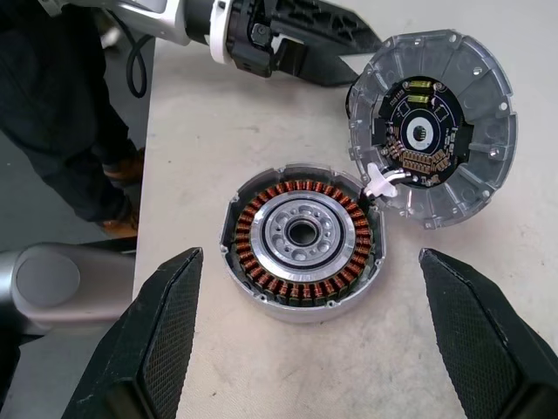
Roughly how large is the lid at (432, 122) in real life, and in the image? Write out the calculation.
Actual span ~ 7.9 cm
Opposite edges: (427, 33), (438, 227)
Span in the image = sqrt((438 - 427)**2 + (227 - 33)**2) = 194 px
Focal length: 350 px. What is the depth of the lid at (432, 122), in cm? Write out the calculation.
Distance from the camera = focal length * actual span / span in the image = 350 * 7.9 / 194 = 14.3 cm
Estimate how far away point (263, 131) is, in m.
0.261
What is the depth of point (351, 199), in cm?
19.5
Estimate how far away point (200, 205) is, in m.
0.226
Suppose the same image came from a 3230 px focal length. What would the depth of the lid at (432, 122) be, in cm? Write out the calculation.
Distance from the camera = focal length * actual span / span in the image = 3230 * 7.9 / 194 = 131.5 cm
